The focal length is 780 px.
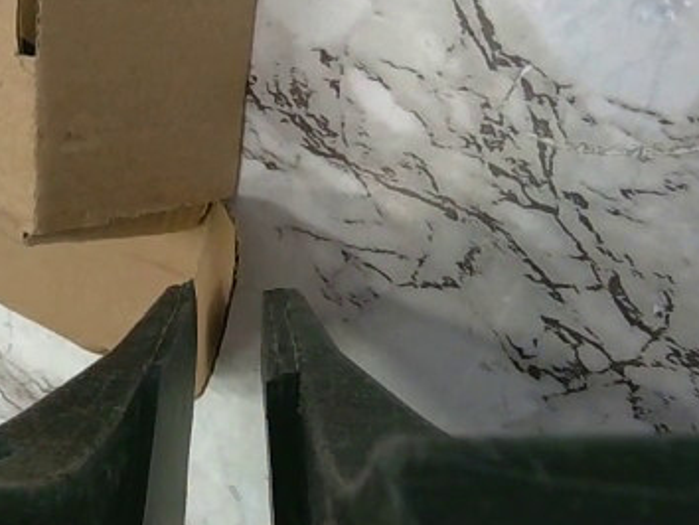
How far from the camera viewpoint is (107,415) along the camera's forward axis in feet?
0.275

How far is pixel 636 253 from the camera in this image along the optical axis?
13.1 centimetres

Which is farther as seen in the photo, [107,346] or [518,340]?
[107,346]

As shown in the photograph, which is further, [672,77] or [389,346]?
[389,346]

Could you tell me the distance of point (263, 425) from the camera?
7.14 inches

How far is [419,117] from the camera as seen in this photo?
0.475 feet

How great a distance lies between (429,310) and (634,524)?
11.8 centimetres

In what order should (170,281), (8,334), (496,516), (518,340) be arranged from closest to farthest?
(496,516) < (518,340) < (170,281) < (8,334)

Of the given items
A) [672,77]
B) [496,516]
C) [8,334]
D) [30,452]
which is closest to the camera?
[496,516]

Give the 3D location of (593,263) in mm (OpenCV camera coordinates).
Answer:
(40, 0, 135)

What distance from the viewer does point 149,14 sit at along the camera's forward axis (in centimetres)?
13.2

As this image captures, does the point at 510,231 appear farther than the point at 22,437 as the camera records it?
Yes

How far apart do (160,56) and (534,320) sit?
8.2cm

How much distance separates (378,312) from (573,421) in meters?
0.041

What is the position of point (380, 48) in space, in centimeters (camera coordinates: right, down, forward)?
(0.6, -4.0, 14.6)

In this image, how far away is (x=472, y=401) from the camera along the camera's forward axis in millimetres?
152

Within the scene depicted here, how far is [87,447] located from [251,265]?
0.332 ft

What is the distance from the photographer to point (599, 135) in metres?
0.129

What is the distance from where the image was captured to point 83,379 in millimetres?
95

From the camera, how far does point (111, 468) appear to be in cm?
6.9

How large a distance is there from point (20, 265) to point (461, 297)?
132mm

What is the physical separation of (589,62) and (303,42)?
0.056 meters

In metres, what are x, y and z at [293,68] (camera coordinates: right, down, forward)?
(-0.012, -0.040, 0.157)
